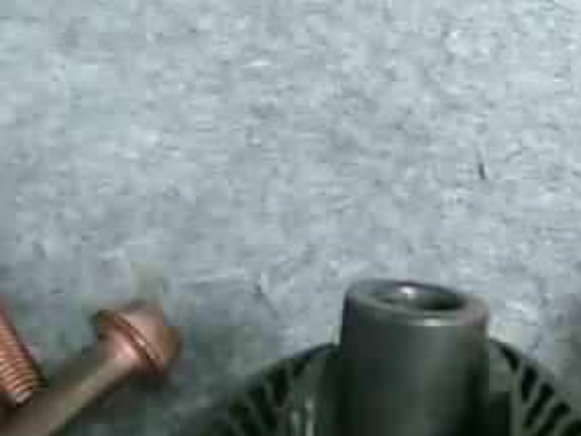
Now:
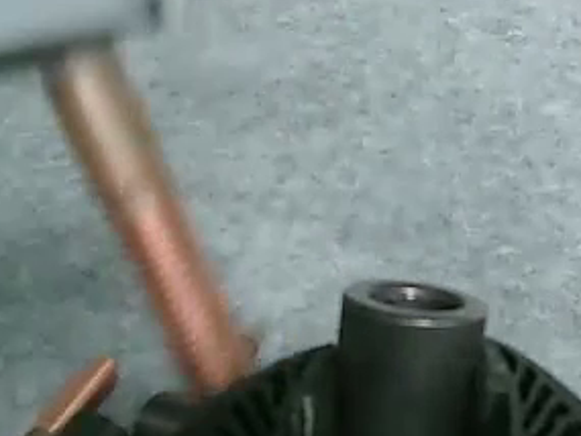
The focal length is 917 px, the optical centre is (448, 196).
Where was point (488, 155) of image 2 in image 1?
out of view
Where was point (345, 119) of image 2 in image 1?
out of view
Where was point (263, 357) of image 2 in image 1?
out of view
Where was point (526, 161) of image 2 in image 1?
out of view
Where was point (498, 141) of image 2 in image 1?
out of view
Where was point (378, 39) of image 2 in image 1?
out of view
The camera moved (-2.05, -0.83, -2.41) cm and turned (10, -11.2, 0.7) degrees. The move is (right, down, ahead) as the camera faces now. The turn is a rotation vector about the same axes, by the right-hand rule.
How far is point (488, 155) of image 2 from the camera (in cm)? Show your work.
Match in image 1: out of view, so can't triangulate
Estimated depth: about 34.9 cm
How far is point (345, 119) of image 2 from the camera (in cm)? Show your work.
Match in image 1: out of view, so can't triangulate
Estimated depth: about 36.2 cm
